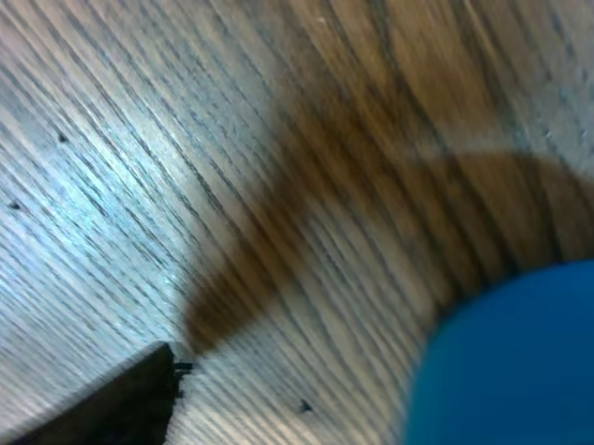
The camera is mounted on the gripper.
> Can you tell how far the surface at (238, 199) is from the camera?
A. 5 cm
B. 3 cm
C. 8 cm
C
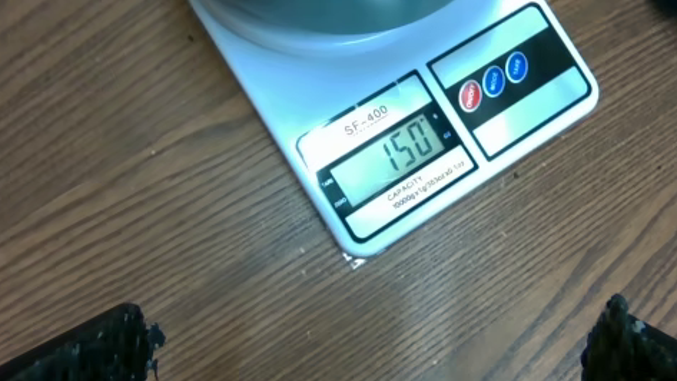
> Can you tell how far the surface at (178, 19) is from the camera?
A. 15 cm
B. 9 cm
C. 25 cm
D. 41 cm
C
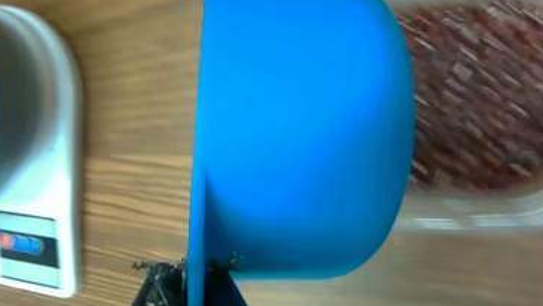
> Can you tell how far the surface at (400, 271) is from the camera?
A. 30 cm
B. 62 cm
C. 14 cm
A
